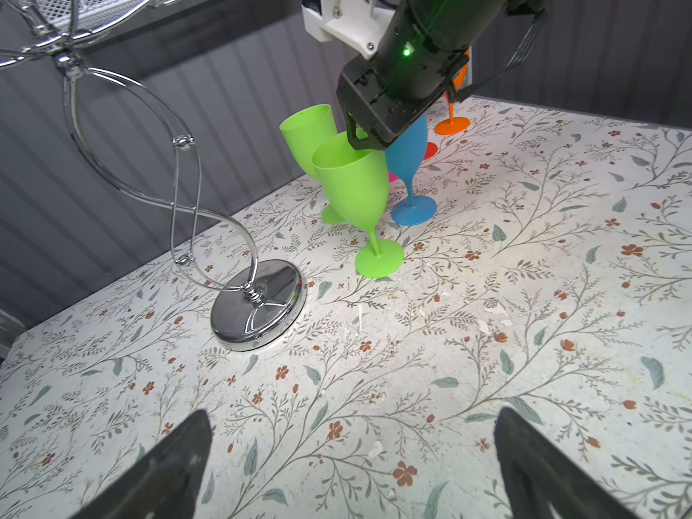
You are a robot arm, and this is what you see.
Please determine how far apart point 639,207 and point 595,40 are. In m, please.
0.369 m

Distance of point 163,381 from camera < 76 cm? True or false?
True

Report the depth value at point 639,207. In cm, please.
35.2 cm

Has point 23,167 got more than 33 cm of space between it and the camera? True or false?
True

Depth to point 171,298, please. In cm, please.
52.3 cm

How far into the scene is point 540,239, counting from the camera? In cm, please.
36.6 cm

